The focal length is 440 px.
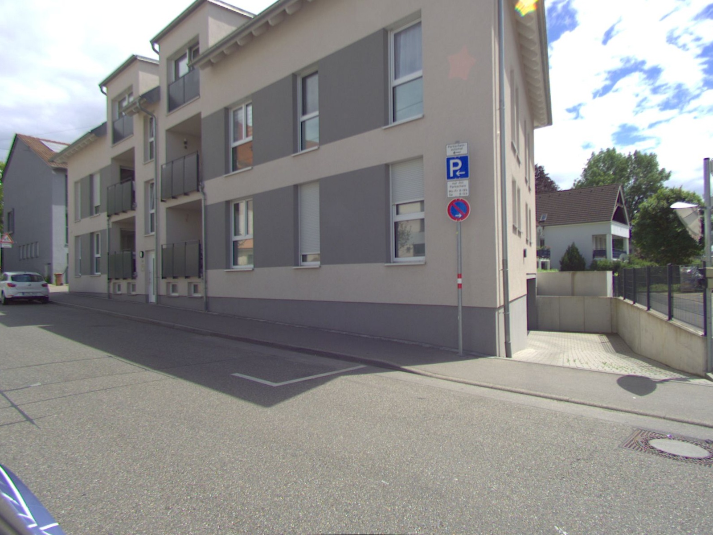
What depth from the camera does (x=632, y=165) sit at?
62.0m

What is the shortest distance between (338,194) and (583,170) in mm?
66334

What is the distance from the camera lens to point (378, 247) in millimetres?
9746

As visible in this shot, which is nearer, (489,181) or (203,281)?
(489,181)

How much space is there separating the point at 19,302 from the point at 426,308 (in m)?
21.8

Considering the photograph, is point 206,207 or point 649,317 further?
point 206,207

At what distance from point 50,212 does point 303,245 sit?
32762 mm

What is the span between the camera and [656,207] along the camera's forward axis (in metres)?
40.0

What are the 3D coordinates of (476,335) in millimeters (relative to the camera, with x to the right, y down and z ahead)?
(2192, 1199, 8074)

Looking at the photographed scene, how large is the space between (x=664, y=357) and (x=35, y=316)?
62.0 feet

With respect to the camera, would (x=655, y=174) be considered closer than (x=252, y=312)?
No

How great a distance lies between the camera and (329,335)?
10076 millimetres

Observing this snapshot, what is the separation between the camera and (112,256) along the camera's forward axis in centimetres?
2049

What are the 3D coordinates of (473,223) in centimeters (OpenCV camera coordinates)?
(214, -79, 811)

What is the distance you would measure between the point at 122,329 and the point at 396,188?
335 inches

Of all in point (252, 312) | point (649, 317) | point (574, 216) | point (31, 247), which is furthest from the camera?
point (574, 216)

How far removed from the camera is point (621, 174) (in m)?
62.7

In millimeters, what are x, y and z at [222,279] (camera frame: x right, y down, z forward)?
(-4215, 362, 14121)

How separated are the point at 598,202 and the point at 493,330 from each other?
49134mm

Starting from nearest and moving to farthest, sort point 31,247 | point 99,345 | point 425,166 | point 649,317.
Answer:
point 425,166 → point 99,345 → point 649,317 → point 31,247

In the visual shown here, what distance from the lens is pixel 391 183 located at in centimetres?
968

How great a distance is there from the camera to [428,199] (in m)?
8.85

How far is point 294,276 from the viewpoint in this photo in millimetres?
11694
